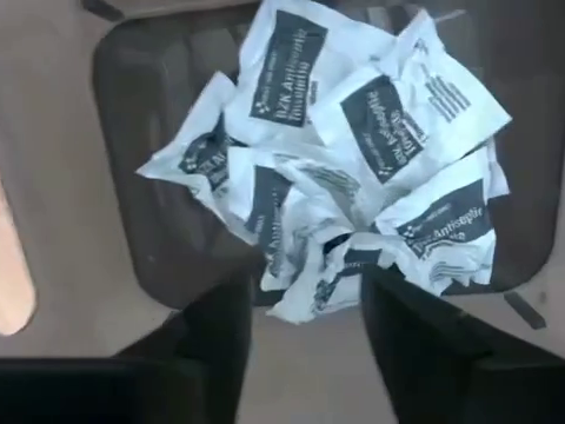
**Question:** What's the z-distance of the spot at (167, 97) from the camera? Give it in cm.
**Answer:** 14.3 centimetres

**Question:** Report the depth value at the spot at (265, 187). Give it in cm.
**Answer:** 13.0 centimetres

**Question:** What distance separates the spot at (64, 320) from the camera? Give it in cm.
**Answer:** 17.4 centimetres

**Question:** In this picture, how far from the camera is the spot at (158, 97)? Give it in cm.
**Answer:** 14.3 centimetres

